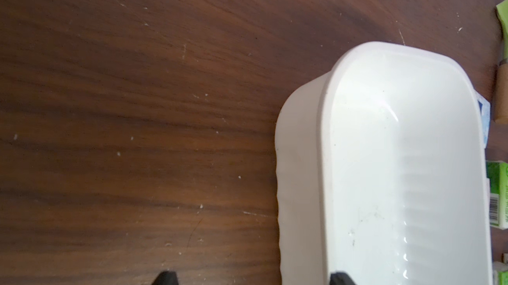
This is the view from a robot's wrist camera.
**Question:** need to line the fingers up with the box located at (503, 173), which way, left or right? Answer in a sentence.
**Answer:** It's right for the box located at (503, 173).

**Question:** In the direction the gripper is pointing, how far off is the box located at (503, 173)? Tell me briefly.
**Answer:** 0.195 m along the approach axis.

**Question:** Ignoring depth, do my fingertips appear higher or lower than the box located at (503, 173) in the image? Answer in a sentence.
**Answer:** The fingertips are lower in the image.

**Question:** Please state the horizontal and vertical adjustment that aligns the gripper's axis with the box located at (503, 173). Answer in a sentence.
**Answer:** You'd move 0.293 m to the right and 0.102 m down.

